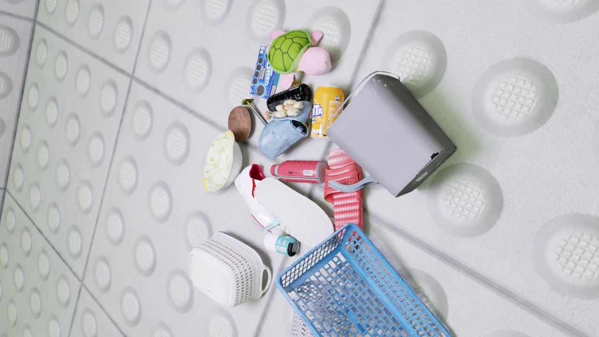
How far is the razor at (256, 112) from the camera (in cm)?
132.3
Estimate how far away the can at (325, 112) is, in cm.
113.5
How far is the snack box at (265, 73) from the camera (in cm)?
129.6
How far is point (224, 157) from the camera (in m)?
1.33
